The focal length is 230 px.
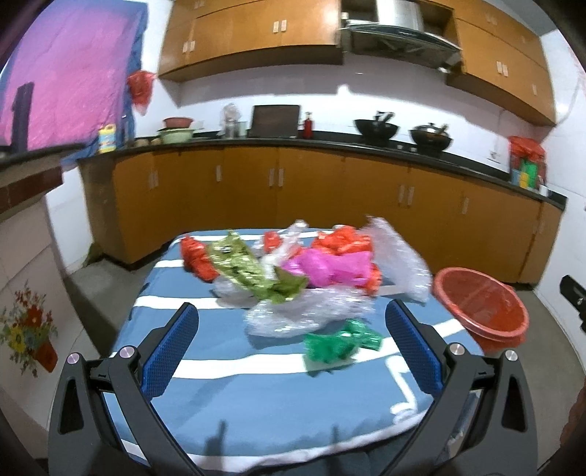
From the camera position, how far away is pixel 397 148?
3.976 feet

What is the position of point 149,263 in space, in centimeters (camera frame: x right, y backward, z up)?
(-101.4, -135.6, -17.8)

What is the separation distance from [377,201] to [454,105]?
1.22m

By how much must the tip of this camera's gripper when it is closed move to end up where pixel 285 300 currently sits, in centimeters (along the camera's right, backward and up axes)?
(-1.0, -14.7, -4.3)

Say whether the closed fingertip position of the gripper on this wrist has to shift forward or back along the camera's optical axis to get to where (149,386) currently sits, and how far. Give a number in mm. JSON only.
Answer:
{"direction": "back", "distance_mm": 76}

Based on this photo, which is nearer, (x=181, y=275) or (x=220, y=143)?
(x=181, y=275)

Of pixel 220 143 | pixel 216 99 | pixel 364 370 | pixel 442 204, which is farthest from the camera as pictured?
pixel 216 99

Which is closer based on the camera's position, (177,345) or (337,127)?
(177,345)

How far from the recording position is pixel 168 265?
43.2cm

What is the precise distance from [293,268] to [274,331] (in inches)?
3.90

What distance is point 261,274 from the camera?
32.7 cm

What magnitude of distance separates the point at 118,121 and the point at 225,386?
6.387ft

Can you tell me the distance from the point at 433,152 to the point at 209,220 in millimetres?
1650

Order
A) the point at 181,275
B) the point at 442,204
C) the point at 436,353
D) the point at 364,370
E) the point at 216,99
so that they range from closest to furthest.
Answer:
the point at 436,353 → the point at 364,370 → the point at 181,275 → the point at 442,204 → the point at 216,99

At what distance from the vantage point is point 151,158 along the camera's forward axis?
117.9 centimetres

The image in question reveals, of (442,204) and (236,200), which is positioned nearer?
(442,204)

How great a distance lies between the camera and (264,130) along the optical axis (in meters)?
1.70

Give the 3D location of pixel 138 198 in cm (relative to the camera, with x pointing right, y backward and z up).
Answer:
(-96.5, -116.2, 25.0)

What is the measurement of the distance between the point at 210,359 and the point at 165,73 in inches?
90.00

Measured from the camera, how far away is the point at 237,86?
167.8cm

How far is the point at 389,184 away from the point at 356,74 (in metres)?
1.03

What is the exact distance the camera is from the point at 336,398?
202 millimetres

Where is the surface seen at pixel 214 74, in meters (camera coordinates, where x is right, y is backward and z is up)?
(-0.756, -1.647, 1.571)

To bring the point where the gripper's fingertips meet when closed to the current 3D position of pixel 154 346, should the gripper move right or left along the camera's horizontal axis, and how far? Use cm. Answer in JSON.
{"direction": "left", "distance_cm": 5.3}

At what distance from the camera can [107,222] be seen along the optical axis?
1119 millimetres

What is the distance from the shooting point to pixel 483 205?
3.342 ft

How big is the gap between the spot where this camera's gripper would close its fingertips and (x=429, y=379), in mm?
89
